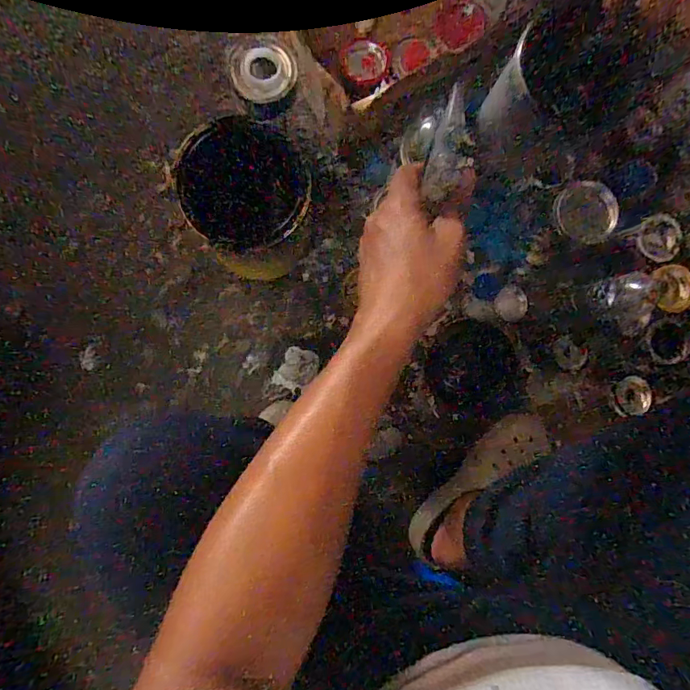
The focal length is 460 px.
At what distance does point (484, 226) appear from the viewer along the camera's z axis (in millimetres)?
749

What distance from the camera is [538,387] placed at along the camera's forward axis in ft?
2.40

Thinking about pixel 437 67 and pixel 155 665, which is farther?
pixel 437 67

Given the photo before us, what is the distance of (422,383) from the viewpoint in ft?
2.49

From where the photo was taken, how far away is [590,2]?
63.8 centimetres

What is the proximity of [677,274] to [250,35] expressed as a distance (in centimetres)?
70.3

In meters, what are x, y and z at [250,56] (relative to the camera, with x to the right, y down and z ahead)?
(-0.113, -0.346, 0.550)

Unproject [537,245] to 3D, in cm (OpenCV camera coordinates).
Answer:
(30.5, -15.8, 72.9)

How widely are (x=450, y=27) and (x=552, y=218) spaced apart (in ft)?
1.03

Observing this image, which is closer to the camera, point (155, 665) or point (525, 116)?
point (155, 665)

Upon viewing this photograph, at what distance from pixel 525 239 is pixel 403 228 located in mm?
481

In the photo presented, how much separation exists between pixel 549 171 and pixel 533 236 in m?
0.10

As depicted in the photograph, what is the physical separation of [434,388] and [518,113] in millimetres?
444

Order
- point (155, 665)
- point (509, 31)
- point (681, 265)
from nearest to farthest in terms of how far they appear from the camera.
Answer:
1. point (155, 665)
2. point (509, 31)
3. point (681, 265)

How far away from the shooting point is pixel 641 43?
2.109 feet

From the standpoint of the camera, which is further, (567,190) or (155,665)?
(567,190)

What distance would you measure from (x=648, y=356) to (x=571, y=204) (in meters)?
0.27

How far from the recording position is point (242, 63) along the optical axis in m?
0.55

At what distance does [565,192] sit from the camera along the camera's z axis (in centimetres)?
69.6

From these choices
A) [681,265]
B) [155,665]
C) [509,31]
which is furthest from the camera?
[681,265]

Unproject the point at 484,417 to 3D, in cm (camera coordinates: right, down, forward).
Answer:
(22.4, 11.6, 74.0)

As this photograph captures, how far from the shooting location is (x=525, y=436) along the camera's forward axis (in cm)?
72.4

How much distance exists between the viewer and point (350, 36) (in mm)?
672
